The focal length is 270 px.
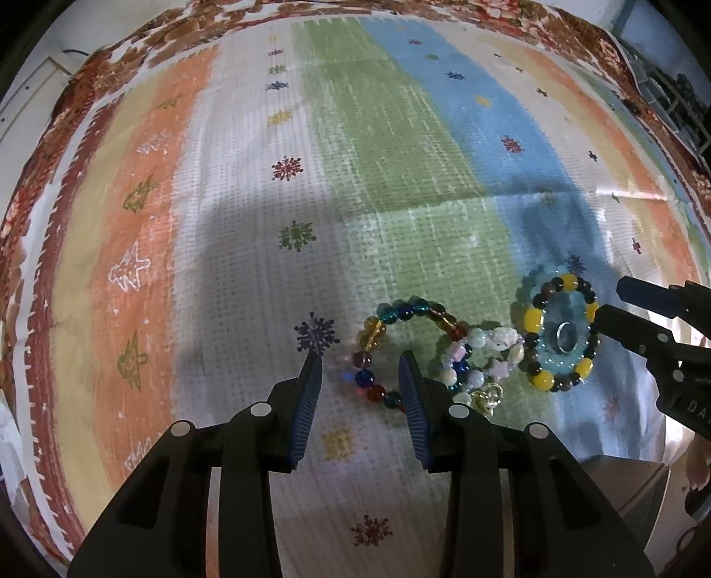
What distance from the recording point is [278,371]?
13.3 cm

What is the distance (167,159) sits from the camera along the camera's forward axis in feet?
0.567

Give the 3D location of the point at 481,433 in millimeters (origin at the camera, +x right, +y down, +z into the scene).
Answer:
(35, 40, 65)

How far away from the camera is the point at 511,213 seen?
0.548 feet

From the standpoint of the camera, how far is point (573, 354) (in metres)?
0.141

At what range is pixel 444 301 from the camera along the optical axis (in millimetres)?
149

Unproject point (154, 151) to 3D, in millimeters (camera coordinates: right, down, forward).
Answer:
(-194, -135, 177)

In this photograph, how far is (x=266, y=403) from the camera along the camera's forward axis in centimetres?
7.8

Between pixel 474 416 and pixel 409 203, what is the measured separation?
0.432 feet

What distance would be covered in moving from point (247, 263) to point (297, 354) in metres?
0.061

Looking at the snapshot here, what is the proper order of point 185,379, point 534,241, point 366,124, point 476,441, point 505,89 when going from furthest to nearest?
point 505,89 → point 366,124 → point 534,241 → point 185,379 → point 476,441

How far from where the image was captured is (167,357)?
13.0 cm

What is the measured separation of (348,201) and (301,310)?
73 mm

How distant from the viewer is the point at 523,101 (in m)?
0.216

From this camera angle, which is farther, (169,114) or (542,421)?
(169,114)

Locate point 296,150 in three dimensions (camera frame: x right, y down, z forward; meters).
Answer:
(-0.046, -0.104, 0.175)

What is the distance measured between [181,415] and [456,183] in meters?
0.230

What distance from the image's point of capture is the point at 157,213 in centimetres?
15.8

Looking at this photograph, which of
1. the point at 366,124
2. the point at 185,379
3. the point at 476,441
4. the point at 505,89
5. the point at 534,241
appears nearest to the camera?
the point at 476,441

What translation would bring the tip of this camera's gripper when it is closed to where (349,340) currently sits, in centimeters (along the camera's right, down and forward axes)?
(-0.6, -1.1, 1.0)

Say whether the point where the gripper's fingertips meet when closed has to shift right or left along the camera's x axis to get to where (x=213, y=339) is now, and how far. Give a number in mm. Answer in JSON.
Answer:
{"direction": "left", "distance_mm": 82}

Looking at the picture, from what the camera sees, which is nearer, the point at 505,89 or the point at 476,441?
the point at 476,441

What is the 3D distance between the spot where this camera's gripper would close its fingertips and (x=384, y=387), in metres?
0.019

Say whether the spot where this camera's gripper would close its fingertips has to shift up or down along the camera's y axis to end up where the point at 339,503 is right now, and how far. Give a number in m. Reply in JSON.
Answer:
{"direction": "down", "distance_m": 0.076}

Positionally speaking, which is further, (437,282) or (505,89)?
(505,89)

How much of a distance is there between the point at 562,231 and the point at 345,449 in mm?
213

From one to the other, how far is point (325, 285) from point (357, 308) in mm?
21
